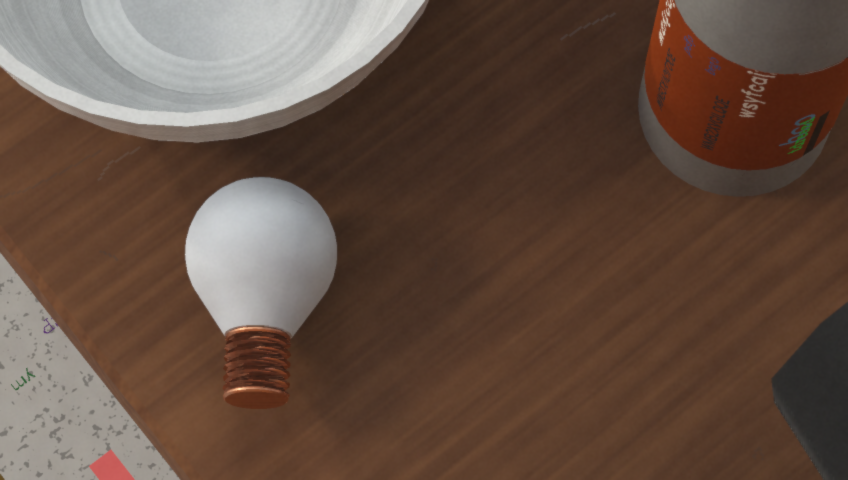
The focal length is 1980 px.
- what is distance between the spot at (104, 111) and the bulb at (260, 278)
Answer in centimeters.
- 4.6 centimetres
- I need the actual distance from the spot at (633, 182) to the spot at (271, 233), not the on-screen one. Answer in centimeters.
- 8.7 centimetres
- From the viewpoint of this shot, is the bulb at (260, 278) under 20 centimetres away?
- No.
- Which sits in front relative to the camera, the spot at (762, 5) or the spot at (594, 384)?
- The nearer one is the spot at (762, 5).
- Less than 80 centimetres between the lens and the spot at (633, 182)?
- Yes.
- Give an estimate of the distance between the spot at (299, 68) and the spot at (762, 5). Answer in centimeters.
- Around 11.9 centimetres, point to point.
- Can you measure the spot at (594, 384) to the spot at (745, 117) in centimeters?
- Around 6.7 centimetres.
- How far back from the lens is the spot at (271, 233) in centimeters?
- I'd say 40.4 centimetres.
